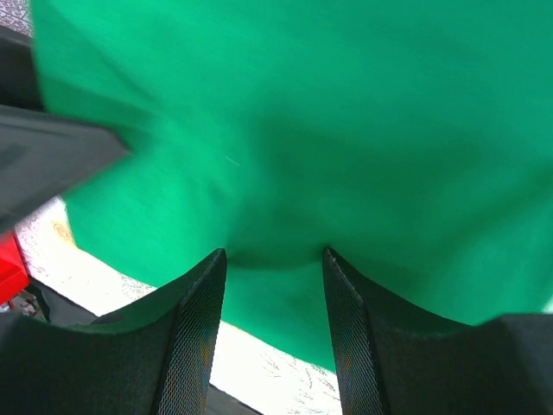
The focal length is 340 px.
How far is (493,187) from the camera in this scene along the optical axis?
0.11 meters

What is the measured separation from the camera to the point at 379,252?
0.440 feet

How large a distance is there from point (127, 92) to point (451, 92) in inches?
4.84

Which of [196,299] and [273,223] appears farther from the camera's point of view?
[273,223]

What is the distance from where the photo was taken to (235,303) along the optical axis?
0.18m

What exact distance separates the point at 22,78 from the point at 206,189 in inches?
4.38

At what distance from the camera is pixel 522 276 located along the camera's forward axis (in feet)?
0.38

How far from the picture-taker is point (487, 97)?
9.8cm

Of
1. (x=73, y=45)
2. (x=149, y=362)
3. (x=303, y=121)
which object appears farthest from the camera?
(x=73, y=45)

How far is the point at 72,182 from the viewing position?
133mm

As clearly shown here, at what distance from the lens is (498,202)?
0.11 m

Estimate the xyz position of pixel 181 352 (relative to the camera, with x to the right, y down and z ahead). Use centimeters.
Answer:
(-2.3, 3.4, 8.1)

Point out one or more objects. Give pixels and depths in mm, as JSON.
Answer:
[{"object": "green cloth", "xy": [346, 113], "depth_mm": 114}]

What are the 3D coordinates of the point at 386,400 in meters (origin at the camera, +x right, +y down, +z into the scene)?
(0.022, 0.038, 0.067)

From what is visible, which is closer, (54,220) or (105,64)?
(105,64)

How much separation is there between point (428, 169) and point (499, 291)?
0.175 feet

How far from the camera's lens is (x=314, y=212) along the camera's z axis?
13.8cm

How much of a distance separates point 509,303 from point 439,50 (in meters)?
0.09
